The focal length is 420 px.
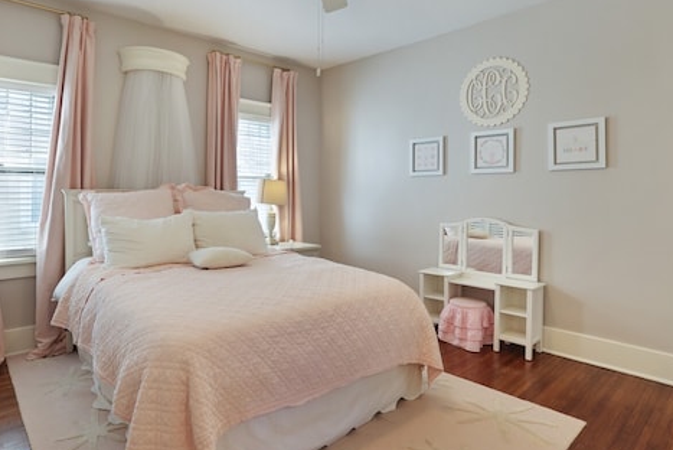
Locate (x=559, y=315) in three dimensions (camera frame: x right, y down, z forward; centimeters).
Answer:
(166, 67, 335)

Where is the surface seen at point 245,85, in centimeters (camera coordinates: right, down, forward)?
(-94, -144, 414)

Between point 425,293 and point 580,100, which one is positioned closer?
point 580,100

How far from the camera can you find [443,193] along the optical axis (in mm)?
3905

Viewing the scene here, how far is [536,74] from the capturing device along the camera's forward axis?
330 cm

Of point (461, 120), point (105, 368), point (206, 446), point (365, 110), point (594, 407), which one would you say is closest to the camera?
point (206, 446)

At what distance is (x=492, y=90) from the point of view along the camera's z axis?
3.53m

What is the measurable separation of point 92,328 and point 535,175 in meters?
3.20

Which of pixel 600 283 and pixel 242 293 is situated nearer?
pixel 242 293

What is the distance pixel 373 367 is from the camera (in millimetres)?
2097

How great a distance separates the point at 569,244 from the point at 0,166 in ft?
13.7

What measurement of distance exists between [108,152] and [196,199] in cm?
83

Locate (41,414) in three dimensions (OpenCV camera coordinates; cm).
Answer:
(-158, 101, 215)

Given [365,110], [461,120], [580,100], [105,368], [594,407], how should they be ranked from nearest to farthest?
[105,368]
[594,407]
[580,100]
[461,120]
[365,110]

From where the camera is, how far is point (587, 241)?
318cm

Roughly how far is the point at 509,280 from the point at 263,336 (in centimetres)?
241

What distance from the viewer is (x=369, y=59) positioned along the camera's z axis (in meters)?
4.35

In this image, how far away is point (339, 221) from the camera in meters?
4.79

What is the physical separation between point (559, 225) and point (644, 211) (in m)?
0.51

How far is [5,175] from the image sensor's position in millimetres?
2793

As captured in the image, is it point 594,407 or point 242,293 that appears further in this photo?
point 594,407

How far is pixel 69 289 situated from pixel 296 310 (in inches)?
63.2

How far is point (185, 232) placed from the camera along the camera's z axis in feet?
9.01
